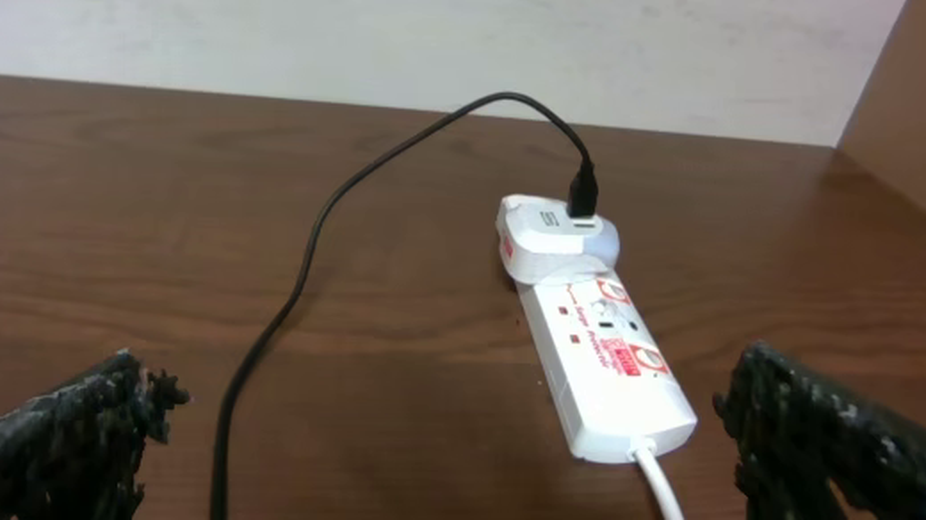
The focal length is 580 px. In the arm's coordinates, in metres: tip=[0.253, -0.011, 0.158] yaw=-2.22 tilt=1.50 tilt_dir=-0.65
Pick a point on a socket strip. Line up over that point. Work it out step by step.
Socket strip: at (609, 351)
Spot straight below the gripper: below the image
Offset right in the image ≈ 0.111 m
Offset up in the image ≈ 0.166 m
Image right, in the arm's axes = (cos(yaw), sin(yaw)) = (cos(-2.22), sin(-2.22)) = (-0.605, -0.797)
Image up, in the arm's axes = (-sin(yaw), cos(yaw)) = (0.797, -0.605)
Move = offset right × image right + offset up × image up = 0.111 × (-0.605, -0.797) + 0.166 × (0.797, -0.605) = (0.065, -0.189) m
Goal = tip + move = (0.253, -0.011) + (0.065, -0.189) = (0.318, -0.200) m
Length of the move = √(0.065² + (-0.189)²) = 0.200 m
Lined up to begin with (within 0.02 m)? 0.200 ≥ 0.02, so no
